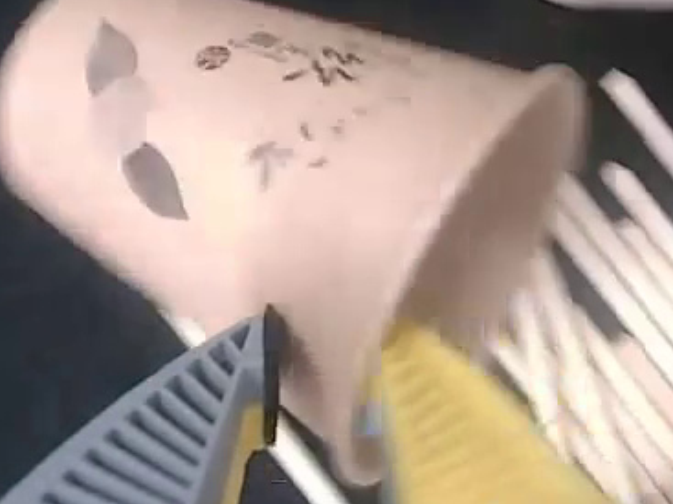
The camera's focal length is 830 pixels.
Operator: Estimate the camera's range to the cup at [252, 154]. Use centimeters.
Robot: The camera is 14.0 centimeters from the cup at [252, 154].
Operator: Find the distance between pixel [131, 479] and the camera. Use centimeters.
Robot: Roughly 9.7 centimeters from the viewpoint.
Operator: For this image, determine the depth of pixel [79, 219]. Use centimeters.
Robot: Close to 17.2 centimeters.
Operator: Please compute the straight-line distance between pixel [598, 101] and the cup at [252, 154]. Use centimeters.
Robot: The distance is about 9.0 centimeters.
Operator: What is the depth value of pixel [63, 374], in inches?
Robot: About 8.0 inches from the camera.
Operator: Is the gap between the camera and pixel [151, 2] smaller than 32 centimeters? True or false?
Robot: true
